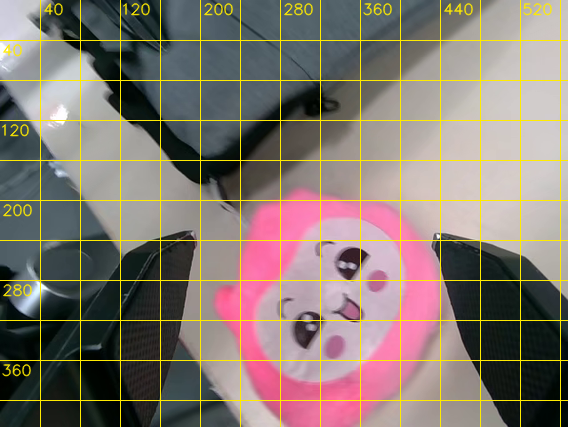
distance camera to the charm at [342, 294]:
0.14 m.
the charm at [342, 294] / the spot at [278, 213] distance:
0.04 m.
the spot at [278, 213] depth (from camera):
0.16 m.
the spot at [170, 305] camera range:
0.08 m.
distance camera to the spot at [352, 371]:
0.13 m.
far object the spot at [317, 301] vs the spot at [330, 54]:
The spot at [330, 54].
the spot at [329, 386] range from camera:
0.13 m.
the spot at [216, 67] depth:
0.18 m.
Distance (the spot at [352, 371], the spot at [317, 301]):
0.03 m.
